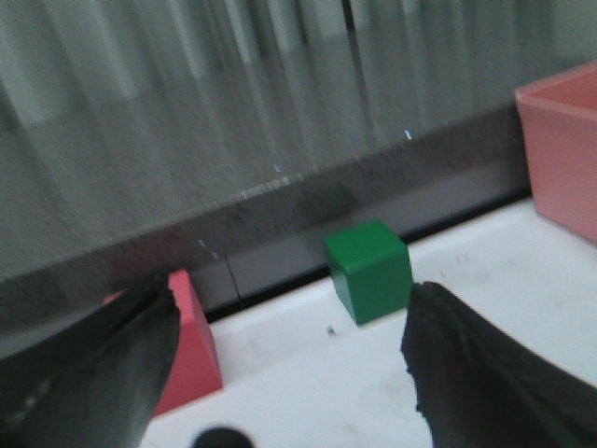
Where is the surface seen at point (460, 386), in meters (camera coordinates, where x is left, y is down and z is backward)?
(-0.030, 0.034, -0.085)

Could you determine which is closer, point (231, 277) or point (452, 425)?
point (452, 425)

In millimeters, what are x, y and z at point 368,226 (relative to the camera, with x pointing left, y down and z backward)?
(-53, 18, -350)

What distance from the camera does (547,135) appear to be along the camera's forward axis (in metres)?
0.346

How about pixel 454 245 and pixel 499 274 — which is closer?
pixel 499 274

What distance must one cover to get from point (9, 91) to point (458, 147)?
2.639 ft

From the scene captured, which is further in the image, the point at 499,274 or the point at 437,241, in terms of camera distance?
the point at 437,241

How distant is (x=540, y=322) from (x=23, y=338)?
360mm

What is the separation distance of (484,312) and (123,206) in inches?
11.26

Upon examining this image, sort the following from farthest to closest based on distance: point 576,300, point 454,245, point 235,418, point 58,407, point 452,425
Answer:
1. point 454,245
2. point 576,300
3. point 235,418
4. point 452,425
5. point 58,407

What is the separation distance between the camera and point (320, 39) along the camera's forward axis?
3.141ft

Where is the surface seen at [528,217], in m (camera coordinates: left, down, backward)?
(-0.198, 0.013, -0.398)

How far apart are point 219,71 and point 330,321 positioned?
69.5cm

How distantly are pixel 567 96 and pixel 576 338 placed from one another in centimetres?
19.9

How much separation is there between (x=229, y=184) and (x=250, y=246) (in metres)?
0.053

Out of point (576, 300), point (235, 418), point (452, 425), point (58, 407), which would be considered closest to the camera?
point (58, 407)

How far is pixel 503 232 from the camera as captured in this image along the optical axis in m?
0.389

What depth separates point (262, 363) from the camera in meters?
0.318

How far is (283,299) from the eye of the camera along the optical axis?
37.8cm

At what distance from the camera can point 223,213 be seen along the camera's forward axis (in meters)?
0.340

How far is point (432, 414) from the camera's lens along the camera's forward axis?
9.6 centimetres

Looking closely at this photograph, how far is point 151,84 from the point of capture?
909 mm

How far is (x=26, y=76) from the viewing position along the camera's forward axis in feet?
2.670
